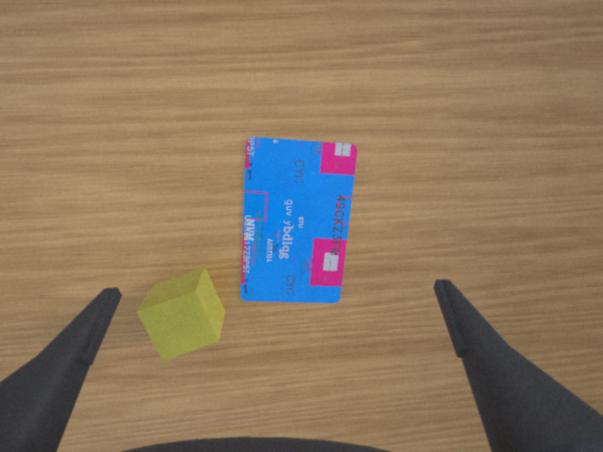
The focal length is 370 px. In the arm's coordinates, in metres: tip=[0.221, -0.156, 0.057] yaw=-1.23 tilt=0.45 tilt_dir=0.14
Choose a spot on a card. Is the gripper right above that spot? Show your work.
Card: pixel (296, 219)
Where the gripper would land: (272, 222)
Gap right in the image ≈ 0.012 m
Gap up in the image ≈ 0.001 m
Image right, in the arm's axes = (cos(yaw), sin(yaw)) = (cos(-1.23), sin(-1.23)) = (0.334, -0.942)
Image up, in the arm's axes = (-sin(yaw), cos(yaw)) = (0.942, 0.334)
Move = gap right · image right + gap up · image up = 0.012 · (0.334, -0.942) + 0.001 · (0.942, 0.334) = (0.005, -0.011) m
New position = tip + move = (0.221, -0.156) + (0.005, -0.011) = (0.226, -0.167) m
Distance to move = √(0.005² + (-0.011)²) = 0.012 m
Lined up (within 0.02 m)? 0.012 < 0.02, so yes
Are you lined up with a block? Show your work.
Block: pixel (183, 314)
Where the gripper would land: (272, 222)
Gap right in the image ≈ -0.042 m
Gap up in the image ≈ -0.033 m
Image right, in the arm's axes = (cos(yaw), sin(yaw)) = (cos(-1.23), sin(-1.23)) = (0.334, -0.942)
Image up, in the arm's axes = (-sin(yaw), cos(yaw)) = (0.942, 0.334)
Move = gap right · image right + gap up · image up = -0.042 · (0.334, -0.942) + (-0.033) · (0.942, 0.334) = (-0.045, 0.029) m
New position = tip + move = (0.221, -0.156) + (-0.045, 0.029) = (0.176, -0.127) m
Distance to move = √((-0.045)² + 0.029²) = 0.054 m
Lined up (within 0.02 m)? 0.054 ≥ 0.02, so no
